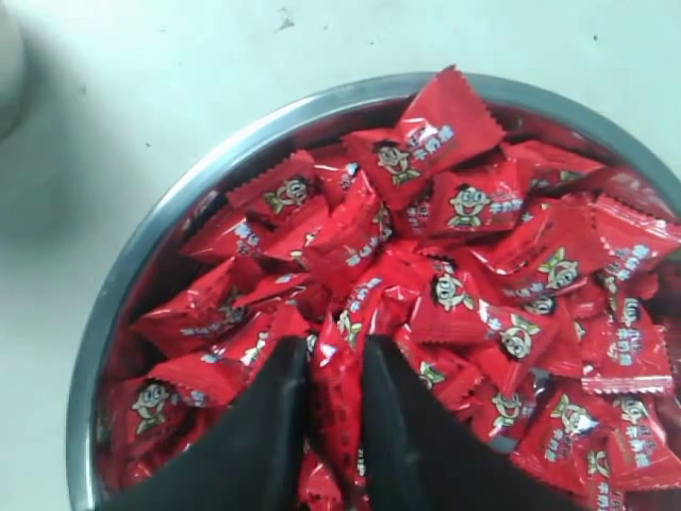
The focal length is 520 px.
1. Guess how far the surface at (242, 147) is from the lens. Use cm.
roughly 16 centimeters
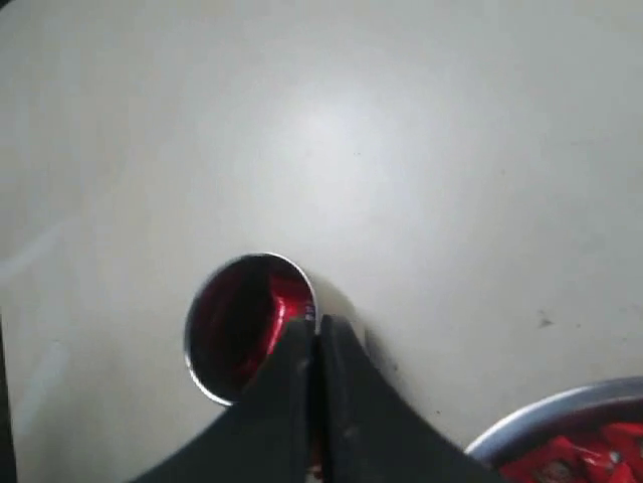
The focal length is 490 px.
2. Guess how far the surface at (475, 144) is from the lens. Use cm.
roughly 30 centimeters
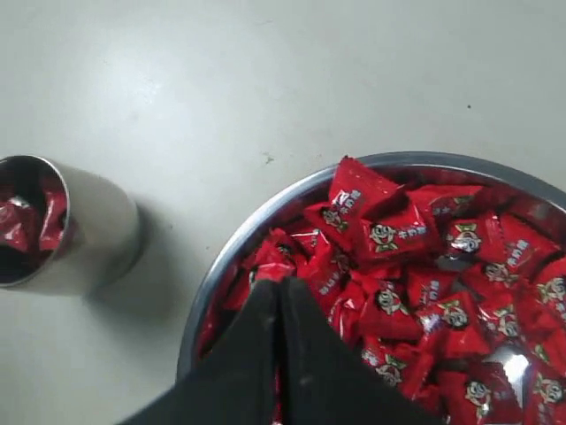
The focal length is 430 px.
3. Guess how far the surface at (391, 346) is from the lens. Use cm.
roughly 21 centimeters
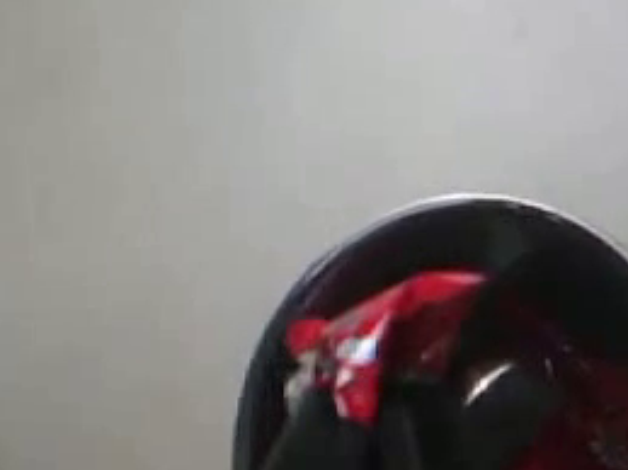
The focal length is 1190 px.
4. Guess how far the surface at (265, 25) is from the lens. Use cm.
roughly 30 centimeters
